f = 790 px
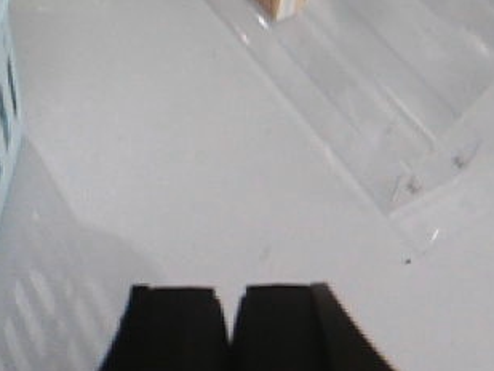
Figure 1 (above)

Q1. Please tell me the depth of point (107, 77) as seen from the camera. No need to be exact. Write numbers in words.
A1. forty-five centimetres

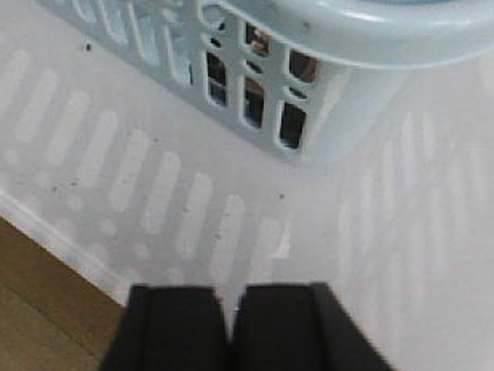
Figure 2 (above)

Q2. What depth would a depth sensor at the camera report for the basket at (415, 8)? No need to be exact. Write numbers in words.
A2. twenty centimetres

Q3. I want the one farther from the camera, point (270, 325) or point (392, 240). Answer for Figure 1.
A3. point (392, 240)

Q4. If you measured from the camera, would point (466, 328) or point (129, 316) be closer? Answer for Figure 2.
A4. point (129, 316)

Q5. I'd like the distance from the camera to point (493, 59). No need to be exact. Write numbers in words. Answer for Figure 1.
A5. forty-seven centimetres

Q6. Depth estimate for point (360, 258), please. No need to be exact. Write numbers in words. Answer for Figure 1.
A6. forty centimetres

